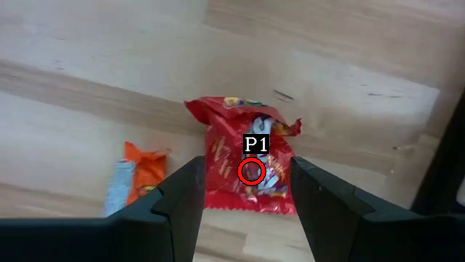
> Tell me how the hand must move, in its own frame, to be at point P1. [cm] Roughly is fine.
About 0 centimetres left, 1 centimetre down and 1 centimetre forward.
